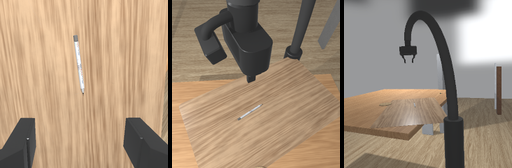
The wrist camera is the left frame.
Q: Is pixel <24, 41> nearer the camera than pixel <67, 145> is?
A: yes
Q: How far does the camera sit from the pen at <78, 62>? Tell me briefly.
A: The depth is 39.2cm.
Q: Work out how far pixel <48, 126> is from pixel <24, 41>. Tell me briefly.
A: Roughly 18.8cm.
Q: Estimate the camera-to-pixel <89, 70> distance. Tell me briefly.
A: Around 40.7cm.
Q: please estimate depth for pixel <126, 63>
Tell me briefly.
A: Close to 41.1cm.
